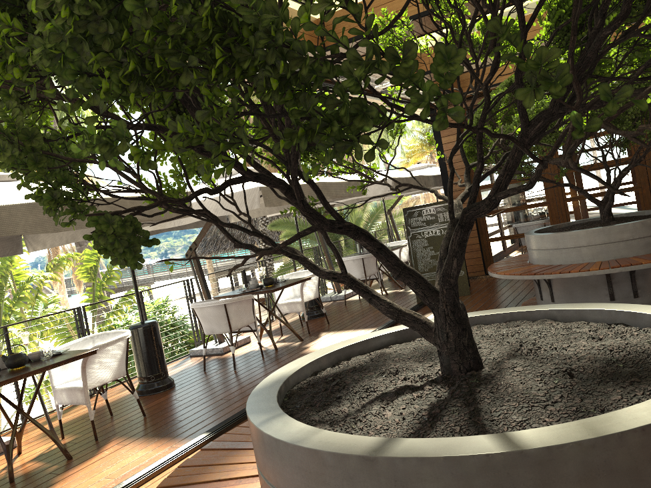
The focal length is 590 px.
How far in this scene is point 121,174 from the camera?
1.46 metres

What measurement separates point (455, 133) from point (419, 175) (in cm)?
99

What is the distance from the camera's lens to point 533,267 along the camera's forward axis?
6303mm

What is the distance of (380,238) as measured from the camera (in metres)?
16.7

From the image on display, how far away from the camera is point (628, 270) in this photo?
5349mm

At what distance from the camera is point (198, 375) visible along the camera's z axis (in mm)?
6566

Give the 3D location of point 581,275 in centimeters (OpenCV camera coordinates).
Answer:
(238, 29, 552)

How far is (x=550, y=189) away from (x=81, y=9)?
9.48m

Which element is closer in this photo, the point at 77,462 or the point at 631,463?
the point at 631,463

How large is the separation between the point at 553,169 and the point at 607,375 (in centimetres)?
828

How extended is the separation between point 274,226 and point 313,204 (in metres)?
14.1

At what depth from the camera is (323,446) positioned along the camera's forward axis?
1501mm

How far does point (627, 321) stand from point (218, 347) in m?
5.88

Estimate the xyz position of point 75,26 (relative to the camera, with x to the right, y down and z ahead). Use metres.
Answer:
(-0.34, -0.30, 0.81)

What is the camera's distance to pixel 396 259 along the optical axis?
1.93 metres

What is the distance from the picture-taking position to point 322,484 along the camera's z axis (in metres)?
1.49

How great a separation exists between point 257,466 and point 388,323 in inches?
217

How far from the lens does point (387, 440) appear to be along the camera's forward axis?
1.46 meters

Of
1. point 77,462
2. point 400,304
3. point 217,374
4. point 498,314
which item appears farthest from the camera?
point 400,304

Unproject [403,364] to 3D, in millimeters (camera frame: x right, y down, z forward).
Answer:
(283, 435, 2149)

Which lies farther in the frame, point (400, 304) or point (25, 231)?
point (400, 304)

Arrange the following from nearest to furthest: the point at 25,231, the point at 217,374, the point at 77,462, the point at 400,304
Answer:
the point at 25,231 → the point at 77,462 → the point at 217,374 → the point at 400,304

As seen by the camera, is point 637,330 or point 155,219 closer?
point 637,330
